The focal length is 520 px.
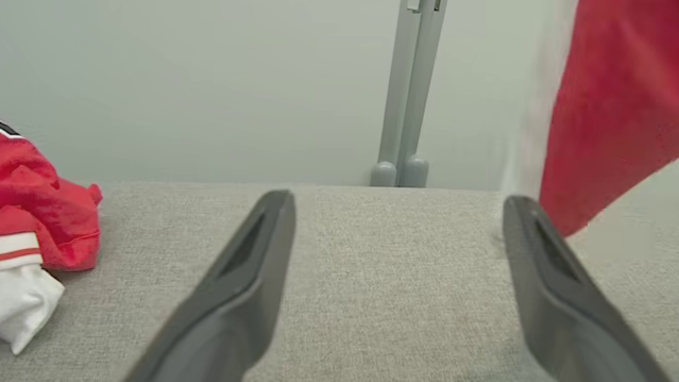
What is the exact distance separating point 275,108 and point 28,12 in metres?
0.297

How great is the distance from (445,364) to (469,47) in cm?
54.3

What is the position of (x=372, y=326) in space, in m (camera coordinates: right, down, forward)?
(0.019, 0.076, 0.291)

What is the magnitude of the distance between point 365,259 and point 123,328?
14.8 cm

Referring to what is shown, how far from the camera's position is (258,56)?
661 millimetres

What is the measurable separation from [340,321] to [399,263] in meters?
0.071

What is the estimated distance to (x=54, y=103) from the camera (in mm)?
652

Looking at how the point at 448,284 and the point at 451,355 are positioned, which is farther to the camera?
the point at 448,284

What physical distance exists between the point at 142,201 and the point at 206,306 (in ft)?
1.118

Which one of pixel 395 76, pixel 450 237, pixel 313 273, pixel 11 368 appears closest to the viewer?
pixel 11 368

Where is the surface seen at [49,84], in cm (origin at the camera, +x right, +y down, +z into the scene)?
(-34.5, -12.7, 63.9)

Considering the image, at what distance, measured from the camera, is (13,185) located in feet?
0.934

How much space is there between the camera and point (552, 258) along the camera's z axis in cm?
8.3

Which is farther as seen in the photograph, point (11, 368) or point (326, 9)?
point (326, 9)

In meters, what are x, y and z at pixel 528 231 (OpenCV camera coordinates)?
(0.033, 0.007, 0.088)

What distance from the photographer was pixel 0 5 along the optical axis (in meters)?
0.588

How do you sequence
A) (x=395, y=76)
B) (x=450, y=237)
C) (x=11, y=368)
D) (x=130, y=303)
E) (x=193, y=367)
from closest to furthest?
(x=193, y=367)
(x=11, y=368)
(x=130, y=303)
(x=450, y=237)
(x=395, y=76)

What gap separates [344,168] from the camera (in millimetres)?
761

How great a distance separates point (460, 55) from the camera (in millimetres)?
714

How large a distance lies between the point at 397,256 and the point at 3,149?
0.247m

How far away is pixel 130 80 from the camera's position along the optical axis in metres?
0.651

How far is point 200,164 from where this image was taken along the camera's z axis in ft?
2.369

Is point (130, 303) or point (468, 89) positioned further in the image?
point (468, 89)
